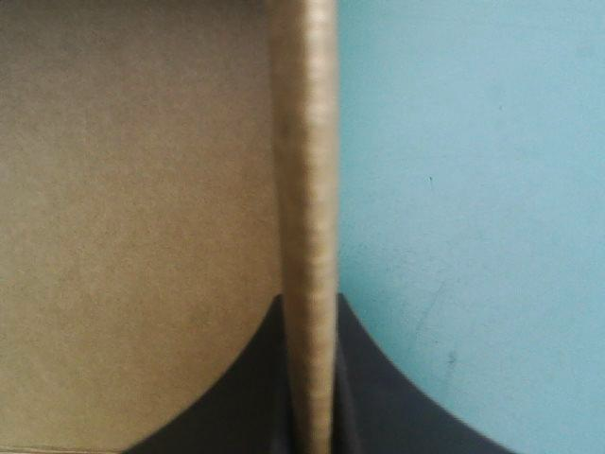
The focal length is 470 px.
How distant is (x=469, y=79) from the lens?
42.3 cm

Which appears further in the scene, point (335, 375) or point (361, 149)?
point (361, 149)

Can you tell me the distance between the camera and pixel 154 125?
0.506 feet

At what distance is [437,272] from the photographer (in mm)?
375

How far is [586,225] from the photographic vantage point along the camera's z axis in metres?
0.37

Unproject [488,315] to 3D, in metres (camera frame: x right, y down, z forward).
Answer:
(0.143, 0.084, 0.360)

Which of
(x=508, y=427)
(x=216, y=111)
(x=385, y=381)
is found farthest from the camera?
(x=508, y=427)

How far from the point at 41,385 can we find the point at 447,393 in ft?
0.92

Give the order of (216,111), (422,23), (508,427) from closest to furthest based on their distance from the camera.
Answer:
(216,111) < (508,427) < (422,23)

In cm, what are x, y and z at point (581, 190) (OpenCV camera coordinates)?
(22.4, -1.2, 37.7)

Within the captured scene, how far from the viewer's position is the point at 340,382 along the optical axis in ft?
0.26

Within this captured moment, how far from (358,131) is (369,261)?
11.9cm

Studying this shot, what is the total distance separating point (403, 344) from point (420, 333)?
0.052ft

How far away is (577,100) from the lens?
0.40 metres

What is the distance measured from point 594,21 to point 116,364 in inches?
18.59

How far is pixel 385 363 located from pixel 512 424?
31.2 centimetres

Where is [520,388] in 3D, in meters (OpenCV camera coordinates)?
(0.158, 0.133, 0.341)

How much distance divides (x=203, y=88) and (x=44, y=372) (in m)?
0.12

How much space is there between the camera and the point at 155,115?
0.15 metres

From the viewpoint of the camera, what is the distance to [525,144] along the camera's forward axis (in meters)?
0.40

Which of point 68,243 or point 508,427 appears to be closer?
point 68,243

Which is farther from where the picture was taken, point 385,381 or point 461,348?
point 461,348

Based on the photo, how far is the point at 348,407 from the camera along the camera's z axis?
0.07m
